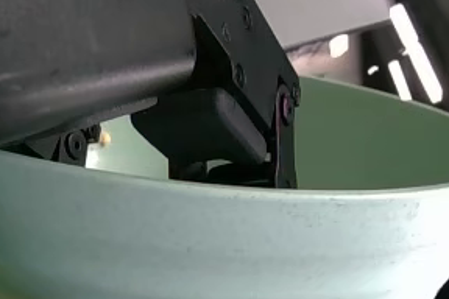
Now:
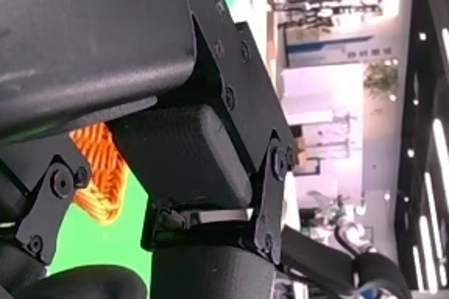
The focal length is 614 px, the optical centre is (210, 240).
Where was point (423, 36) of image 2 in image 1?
[373, 70]
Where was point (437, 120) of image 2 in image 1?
hidden
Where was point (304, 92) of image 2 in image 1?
hidden
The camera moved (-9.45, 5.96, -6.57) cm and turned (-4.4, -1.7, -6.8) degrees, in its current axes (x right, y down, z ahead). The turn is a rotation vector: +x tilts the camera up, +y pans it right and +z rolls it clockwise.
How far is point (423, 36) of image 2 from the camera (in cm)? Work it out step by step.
Same point in image 1: (373, 70)
Lens distortion: small
With the camera's turn undone = (373, 70) rotated by (4.4, 1.7, 6.8) degrees = (419, 39)
Shift in x = 419 - 423 = -4 px, too small to triangulate
Estimated depth ≈ 578.1 cm
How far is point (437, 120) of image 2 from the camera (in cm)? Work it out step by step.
Same point in image 1: hidden, so can't triangulate
Estimated depth ≈ 589.8 cm
